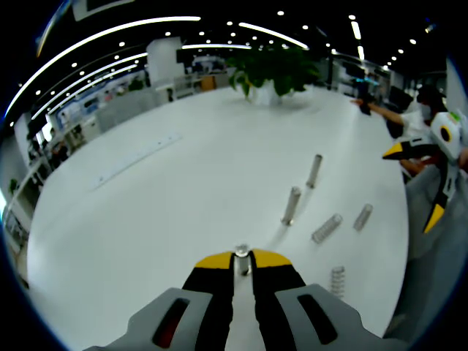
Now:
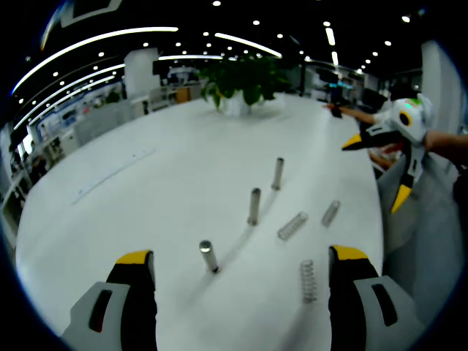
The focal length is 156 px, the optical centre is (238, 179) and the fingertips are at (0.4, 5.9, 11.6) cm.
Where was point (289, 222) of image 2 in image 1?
[323, 224]
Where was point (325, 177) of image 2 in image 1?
[358, 178]
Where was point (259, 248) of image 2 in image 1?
[293, 249]
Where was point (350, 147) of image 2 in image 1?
[391, 156]
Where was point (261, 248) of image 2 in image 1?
[295, 250]
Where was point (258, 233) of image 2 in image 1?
[292, 234]
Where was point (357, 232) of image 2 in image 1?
[385, 240]
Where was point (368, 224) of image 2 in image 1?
[397, 231]
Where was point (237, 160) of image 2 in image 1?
[269, 153]
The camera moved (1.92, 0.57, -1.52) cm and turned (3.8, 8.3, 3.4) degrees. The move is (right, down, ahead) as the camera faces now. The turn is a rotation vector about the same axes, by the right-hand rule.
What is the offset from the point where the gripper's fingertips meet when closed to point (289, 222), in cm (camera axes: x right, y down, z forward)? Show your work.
In image 1: (323, 224)
Lens distortion: too large to triangulate
Depth by eye ≈ 19.6 cm
Right of the camera ≈ 6.8 cm
Down from the camera ≈ 5.8 cm
From the fingertips = (right, down, depth) - fingertips = (6.8, 5.8, 19.6) - (0.4, 5.9, 11.6) = (6.4, -0.1, 8.0) cm
Would the fingertips close on that exact spot? no
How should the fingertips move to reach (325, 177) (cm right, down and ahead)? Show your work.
In image 1: (358, 178)
Lens distortion: too large to triangulate
Depth by eye ≈ 29.4 cm
Right of the camera ≈ 18.5 cm
Down from the camera ≈ -0.4 cm
From the fingertips = (right, down, depth) - fingertips = (18.5, -0.4, 29.4) - (0.4, 5.9, 11.6) = (18.1, -6.3, 17.8) cm
Would the fingertips close on that exact spot? no
